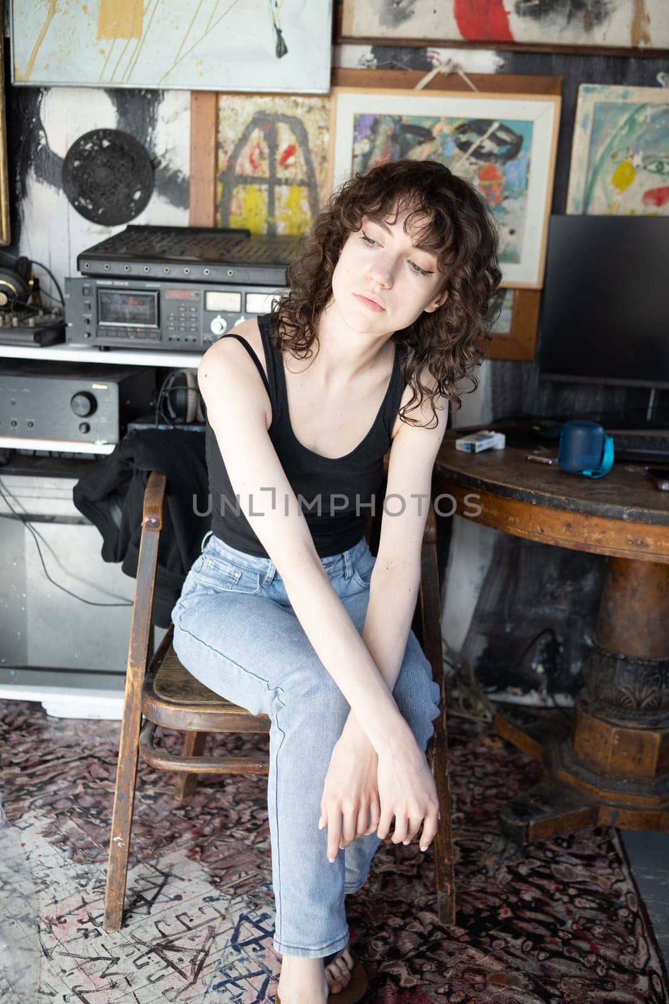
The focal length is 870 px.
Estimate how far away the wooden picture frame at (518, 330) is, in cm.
238.9
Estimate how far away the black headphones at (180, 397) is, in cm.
216.6
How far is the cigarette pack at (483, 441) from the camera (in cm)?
199.0
